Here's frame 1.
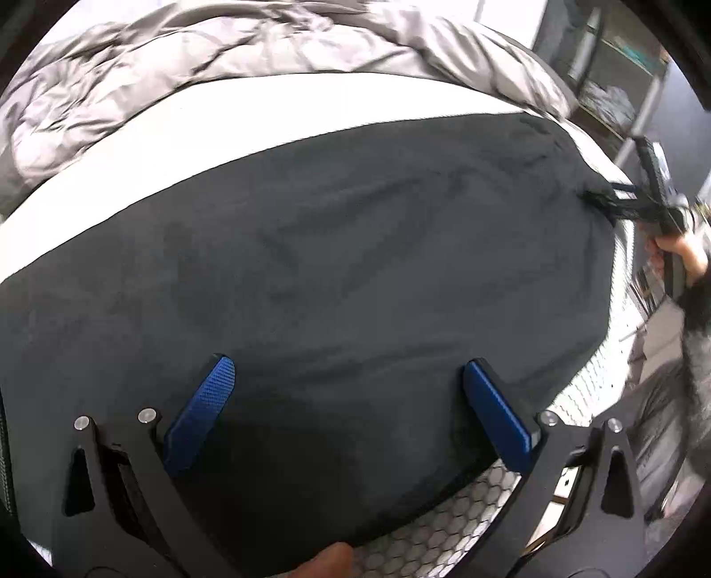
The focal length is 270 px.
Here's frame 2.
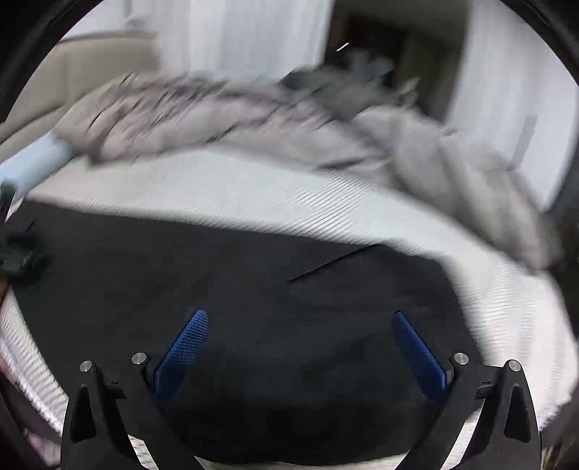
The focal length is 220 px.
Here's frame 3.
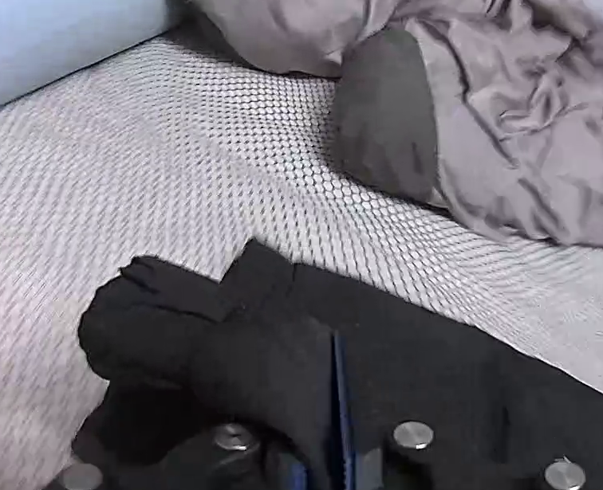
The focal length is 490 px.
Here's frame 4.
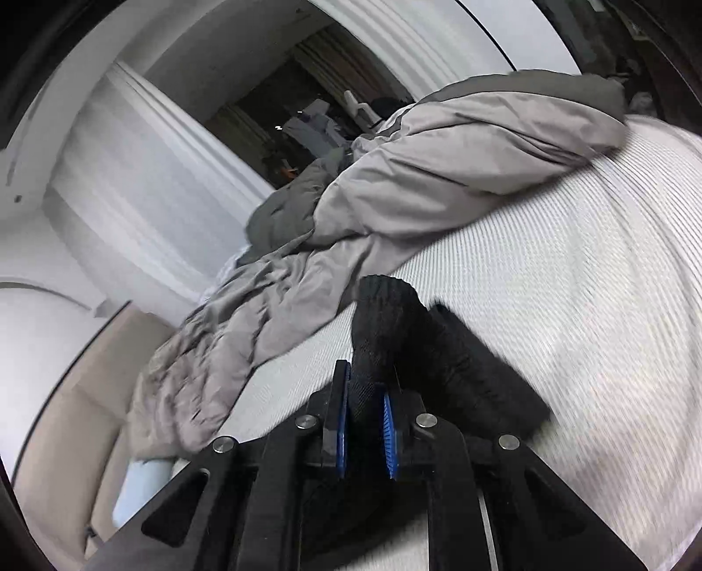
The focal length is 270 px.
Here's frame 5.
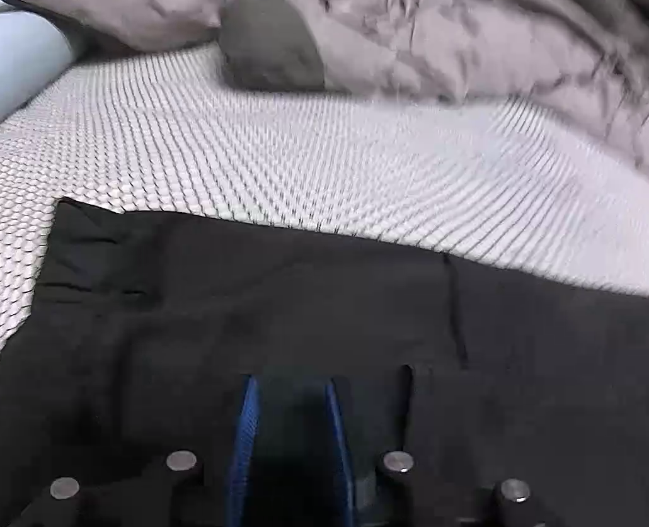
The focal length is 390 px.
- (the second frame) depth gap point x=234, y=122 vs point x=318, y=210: 22.6 centimeters
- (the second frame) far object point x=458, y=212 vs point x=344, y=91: point x=344, y=91
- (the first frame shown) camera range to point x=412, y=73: 51.6 centimeters
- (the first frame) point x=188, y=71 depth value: 39.4 centimeters
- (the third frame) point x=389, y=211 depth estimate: 46.7 centimeters
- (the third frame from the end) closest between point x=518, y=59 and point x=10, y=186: point x=10, y=186
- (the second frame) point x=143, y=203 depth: 29.5 centimeters
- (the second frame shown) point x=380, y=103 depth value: 52.4 centimeters
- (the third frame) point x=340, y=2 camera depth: 51.1 centimeters
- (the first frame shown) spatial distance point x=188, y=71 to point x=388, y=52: 46.9 centimeters
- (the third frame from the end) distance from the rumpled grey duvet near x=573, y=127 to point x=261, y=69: 40.1 centimeters
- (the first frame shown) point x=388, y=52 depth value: 48.5 centimeters
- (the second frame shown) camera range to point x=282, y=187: 39.7 centimeters
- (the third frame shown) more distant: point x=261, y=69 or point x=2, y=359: point x=261, y=69
